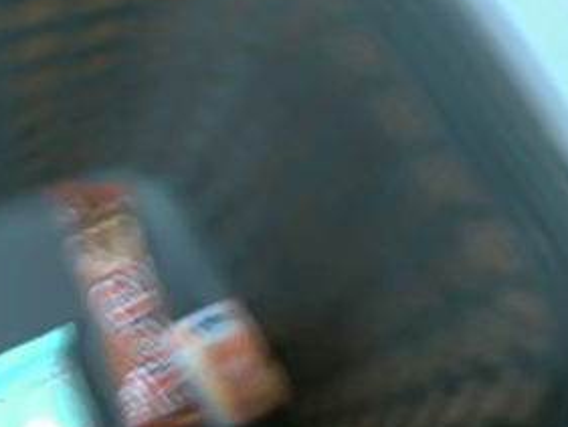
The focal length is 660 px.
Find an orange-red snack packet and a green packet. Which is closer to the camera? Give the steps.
Orange-red snack packet: at (98, 215), depth ≈ 43.3 cm
Green packet: at (13, 411), depth ≈ 35.9 cm
Compare the depths: 35.9 < 43.3
Closer: green packet
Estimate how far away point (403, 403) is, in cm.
33.8
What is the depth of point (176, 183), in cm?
45.6
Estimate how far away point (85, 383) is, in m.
0.40
